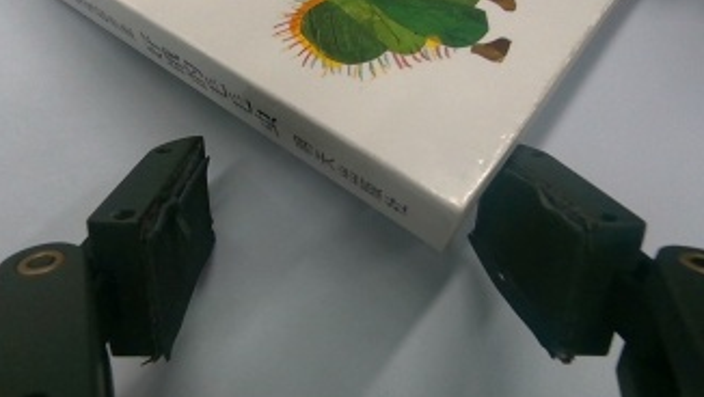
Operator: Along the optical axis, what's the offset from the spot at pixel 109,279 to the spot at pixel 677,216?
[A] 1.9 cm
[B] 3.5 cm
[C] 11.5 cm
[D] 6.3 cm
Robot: D
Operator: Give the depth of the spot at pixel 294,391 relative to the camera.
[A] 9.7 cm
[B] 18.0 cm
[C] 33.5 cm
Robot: A
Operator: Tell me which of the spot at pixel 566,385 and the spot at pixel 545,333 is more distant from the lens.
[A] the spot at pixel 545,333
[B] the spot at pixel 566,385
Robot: B
